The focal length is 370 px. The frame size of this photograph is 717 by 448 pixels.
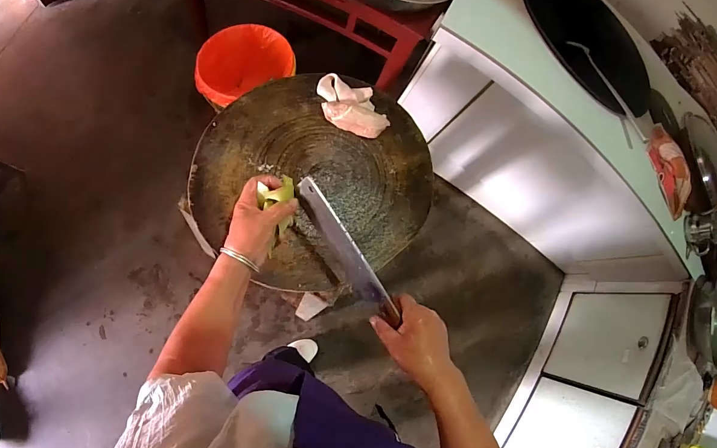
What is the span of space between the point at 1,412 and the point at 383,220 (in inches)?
69.00

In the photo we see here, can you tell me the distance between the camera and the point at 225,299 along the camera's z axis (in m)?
0.430

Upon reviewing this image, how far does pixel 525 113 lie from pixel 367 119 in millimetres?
543

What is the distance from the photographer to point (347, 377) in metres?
1.354

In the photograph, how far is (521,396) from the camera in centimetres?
140.9

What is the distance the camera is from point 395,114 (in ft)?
2.185

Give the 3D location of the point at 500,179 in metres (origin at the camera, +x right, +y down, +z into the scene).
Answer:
(0.523, -0.175, 1.295)

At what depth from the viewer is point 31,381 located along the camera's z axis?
3.198 ft

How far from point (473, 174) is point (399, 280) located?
1.708ft

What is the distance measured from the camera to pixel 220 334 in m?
0.413

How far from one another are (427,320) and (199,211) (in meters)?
0.375

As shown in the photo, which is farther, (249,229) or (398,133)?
(398,133)

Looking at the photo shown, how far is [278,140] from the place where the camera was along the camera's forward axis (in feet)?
1.958

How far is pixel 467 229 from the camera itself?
62.63 inches

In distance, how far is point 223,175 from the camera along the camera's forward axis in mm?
560

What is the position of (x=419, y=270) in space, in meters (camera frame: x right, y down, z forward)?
(0.256, 0.185, 1.528)

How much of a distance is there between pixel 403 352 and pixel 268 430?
0.235 metres

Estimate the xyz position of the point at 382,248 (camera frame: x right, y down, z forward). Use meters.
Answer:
(0.039, 0.039, 0.606)

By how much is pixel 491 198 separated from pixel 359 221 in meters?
1.011
